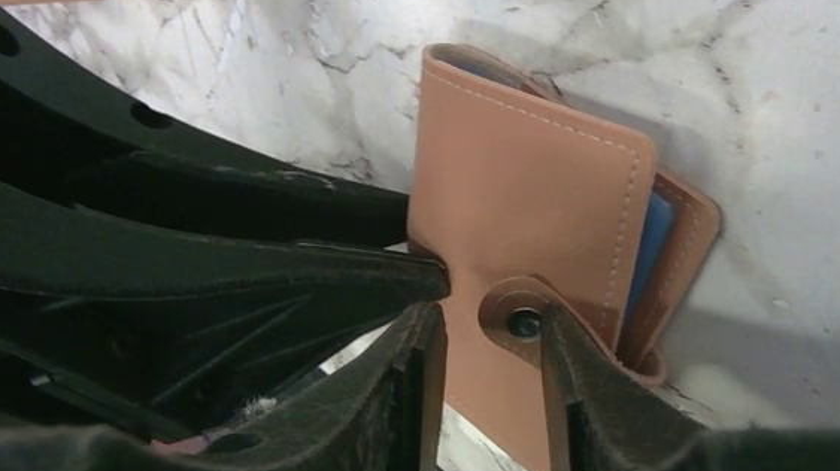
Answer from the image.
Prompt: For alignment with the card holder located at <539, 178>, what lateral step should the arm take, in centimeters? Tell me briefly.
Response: Roughly 1.1cm right for the card holder located at <539, 178>.

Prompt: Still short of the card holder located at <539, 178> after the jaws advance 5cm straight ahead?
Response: no

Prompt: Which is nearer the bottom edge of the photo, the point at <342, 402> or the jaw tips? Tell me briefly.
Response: The point at <342, 402> is nearer the bottom of the photo than the jaw tips.

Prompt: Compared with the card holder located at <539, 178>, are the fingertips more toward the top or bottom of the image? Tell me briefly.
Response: The fingertips are closer to the bottom edge than the card holder located at <539, 178>.

